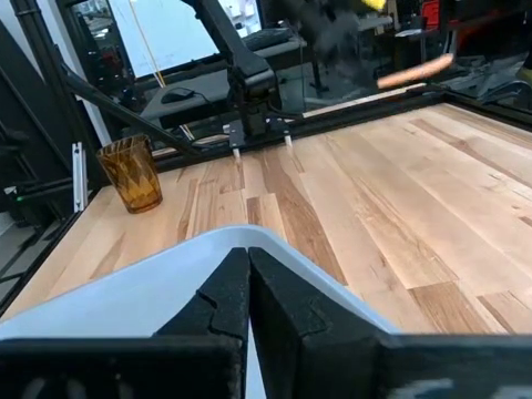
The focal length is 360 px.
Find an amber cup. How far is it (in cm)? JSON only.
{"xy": [124, 156], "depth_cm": 58.6}
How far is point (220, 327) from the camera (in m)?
0.061
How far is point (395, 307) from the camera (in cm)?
29.9
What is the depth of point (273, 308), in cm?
7.4
